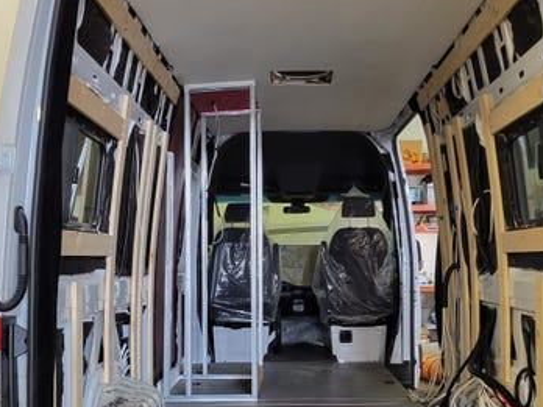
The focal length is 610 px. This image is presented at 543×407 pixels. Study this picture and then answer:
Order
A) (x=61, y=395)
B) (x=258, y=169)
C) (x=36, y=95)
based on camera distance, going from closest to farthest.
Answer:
(x=36, y=95), (x=61, y=395), (x=258, y=169)

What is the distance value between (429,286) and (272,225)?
119 inches

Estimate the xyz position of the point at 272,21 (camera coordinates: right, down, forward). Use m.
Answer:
(0.01, -0.83, 2.92)

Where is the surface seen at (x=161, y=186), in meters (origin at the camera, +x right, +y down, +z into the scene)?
(-0.62, -0.09, 3.49)

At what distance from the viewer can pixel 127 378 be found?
9.21ft

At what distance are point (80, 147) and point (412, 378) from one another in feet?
9.60

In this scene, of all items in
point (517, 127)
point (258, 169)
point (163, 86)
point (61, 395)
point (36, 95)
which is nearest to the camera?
point (36, 95)

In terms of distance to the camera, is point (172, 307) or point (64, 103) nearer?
point (64, 103)

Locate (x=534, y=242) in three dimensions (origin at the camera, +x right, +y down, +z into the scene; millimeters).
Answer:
(1063, 160, 2395)

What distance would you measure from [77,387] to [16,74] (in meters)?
1.21

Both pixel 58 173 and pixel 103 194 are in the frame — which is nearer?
pixel 58 173

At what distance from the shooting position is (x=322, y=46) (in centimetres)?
321

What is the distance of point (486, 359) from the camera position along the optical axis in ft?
9.94

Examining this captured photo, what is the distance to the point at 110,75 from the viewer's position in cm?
264

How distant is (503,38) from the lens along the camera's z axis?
100 inches

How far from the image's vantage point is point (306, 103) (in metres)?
4.28

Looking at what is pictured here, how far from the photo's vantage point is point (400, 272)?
4.70m

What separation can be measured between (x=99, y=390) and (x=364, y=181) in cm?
349

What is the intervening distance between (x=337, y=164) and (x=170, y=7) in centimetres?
286

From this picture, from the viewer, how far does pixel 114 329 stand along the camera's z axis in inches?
107

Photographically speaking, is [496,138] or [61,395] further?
[496,138]

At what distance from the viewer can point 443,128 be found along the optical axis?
3.63m

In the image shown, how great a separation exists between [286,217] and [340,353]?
2016 mm
